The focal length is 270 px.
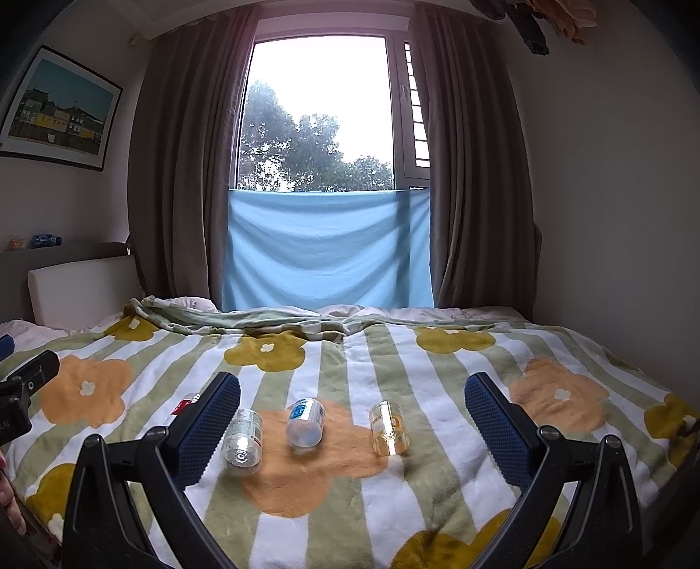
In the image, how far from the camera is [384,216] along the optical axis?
1300 mm

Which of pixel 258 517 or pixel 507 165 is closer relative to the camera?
pixel 258 517

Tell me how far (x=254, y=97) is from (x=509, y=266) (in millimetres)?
1662

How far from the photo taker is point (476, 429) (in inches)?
15.64

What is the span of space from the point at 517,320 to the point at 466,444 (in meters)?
0.826

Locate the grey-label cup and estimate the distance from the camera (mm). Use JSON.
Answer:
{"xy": [242, 440], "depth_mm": 329}

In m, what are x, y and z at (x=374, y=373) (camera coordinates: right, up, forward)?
(0.059, -0.179, 0.626)

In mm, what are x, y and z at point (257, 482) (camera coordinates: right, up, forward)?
(-134, -264, 303)

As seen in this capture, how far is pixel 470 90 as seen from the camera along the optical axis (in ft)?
3.241

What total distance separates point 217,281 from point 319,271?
0.511m

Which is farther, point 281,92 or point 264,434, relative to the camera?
point 281,92

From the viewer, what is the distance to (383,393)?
556mm

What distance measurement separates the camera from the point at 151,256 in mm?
1053

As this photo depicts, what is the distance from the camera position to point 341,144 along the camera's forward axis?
49.16 inches

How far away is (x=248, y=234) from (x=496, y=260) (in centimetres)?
124.4

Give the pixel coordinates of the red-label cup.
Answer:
[185,403]

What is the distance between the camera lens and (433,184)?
114.5cm

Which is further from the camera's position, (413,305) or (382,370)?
(413,305)

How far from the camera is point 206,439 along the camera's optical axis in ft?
0.253
